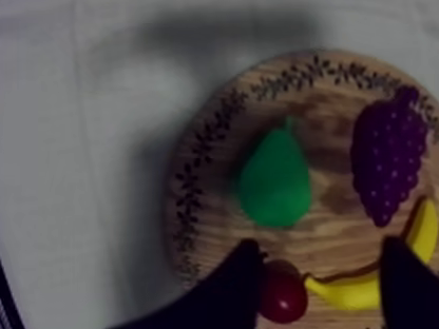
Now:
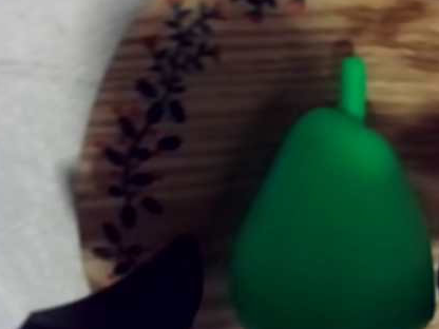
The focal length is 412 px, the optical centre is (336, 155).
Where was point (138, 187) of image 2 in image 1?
[205, 152]
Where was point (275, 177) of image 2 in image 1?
[261, 146]
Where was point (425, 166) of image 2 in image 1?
[313, 166]
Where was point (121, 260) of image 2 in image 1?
[187, 182]
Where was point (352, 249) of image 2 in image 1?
[283, 165]
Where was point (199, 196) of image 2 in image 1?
[227, 161]
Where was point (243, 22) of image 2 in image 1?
[255, 101]
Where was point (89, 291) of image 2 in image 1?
[161, 202]
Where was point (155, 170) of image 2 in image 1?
[213, 147]
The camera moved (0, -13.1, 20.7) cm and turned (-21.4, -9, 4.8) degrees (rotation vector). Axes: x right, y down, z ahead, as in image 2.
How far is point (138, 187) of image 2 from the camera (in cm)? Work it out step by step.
Match in image 1: (205, 152)
Lens distortion: too large to triangulate
Depth: about 12.2 cm
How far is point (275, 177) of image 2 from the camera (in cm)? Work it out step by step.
Match in image 1: (261, 146)
Lens distortion: small
Without the rotation = (261, 146) rotated by (21.4, 9, -4.8) degrees = (317, -11)
Parallax in y = -11 - 177 = -188 px
Pixels from centre = -11 - 155 = -166 px
Depth = (focal length * move down - pixels from centre * move ahead) / parallax = (412 * (-13.1) - (-166) * 20.7) / (-188) = (-5397.2 - (-3436.2)) / (-188) = -1961 / (-188) = 10.4 cm
